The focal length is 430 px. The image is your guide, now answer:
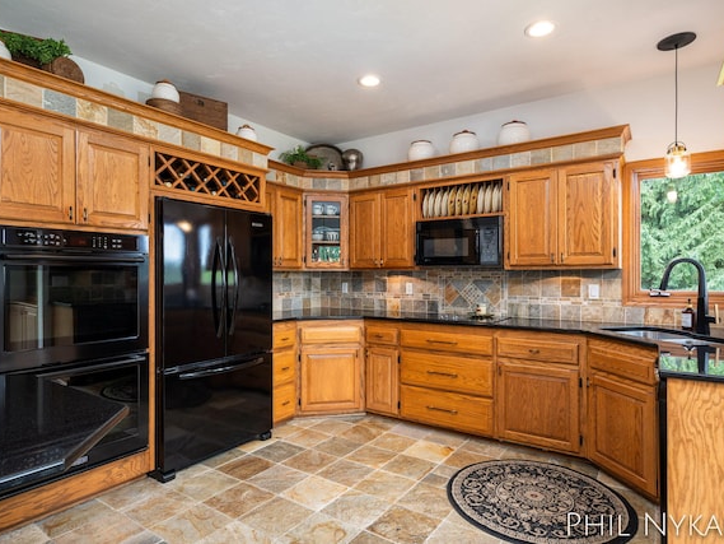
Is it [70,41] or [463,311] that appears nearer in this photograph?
[70,41]

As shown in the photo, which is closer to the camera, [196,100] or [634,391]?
[634,391]

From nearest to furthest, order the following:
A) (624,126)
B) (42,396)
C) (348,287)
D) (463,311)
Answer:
(42,396) < (624,126) < (463,311) < (348,287)

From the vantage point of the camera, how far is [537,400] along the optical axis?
3.10 meters

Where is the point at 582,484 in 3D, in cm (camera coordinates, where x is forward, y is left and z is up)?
(262, -134, -129)

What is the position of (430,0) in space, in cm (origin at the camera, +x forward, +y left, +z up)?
(231, -37, 145)

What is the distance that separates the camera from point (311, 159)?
432 centimetres

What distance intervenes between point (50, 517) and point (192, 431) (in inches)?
32.1

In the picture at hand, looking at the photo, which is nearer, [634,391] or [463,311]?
[634,391]

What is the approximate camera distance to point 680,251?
320 cm

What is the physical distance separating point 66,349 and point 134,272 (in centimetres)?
55

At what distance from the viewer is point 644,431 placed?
8.04ft

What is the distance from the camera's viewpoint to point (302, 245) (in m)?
4.22

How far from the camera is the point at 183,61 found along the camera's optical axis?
2.95 meters

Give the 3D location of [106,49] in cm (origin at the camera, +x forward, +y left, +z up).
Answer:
(280, 164, 143)

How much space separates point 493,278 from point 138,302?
9.26ft

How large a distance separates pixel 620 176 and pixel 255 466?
3.31 m

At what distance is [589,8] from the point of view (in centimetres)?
237

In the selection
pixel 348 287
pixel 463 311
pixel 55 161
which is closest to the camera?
pixel 55 161

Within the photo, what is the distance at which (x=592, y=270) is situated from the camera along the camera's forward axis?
3.41 metres

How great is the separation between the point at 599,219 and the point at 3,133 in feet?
11.9

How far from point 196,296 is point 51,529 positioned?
1.41 meters

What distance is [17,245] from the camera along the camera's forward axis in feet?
7.09
